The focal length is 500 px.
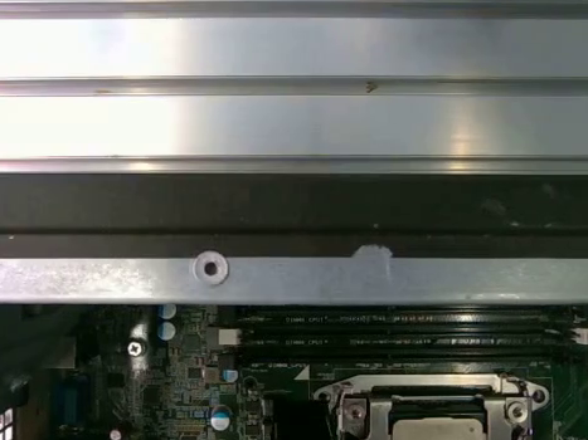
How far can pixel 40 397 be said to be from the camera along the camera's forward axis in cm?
18.9

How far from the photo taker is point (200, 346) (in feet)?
0.70

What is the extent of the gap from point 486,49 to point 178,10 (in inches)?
6.24

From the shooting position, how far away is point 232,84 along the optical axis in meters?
0.25

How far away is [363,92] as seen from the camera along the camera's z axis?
0.26 metres

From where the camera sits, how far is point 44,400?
0.632ft

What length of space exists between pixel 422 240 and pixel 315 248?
0.01m

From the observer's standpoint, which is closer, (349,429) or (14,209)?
(14,209)

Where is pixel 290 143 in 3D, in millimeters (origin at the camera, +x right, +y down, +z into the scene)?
(-2, -38, 252)

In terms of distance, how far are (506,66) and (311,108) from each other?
0.10m

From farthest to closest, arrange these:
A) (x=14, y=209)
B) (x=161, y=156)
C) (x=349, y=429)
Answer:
(x=161, y=156) > (x=349, y=429) > (x=14, y=209)

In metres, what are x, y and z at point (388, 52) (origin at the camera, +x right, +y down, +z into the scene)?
(0.048, -0.085, 0.258)

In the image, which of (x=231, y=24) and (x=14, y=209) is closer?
(x=14, y=209)

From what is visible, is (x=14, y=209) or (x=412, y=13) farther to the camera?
(x=412, y=13)

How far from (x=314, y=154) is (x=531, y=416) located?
15.5 cm

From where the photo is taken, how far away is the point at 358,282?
0.234 feet

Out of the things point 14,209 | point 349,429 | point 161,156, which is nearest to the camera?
point 14,209

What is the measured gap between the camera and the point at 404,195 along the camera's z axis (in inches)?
2.82

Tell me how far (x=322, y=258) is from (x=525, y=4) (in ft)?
0.82

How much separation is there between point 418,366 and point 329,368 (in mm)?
39

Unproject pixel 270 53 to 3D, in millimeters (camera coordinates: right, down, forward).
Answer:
(-12, -84, 254)

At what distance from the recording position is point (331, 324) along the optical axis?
0.22 m

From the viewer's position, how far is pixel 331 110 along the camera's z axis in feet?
0.84
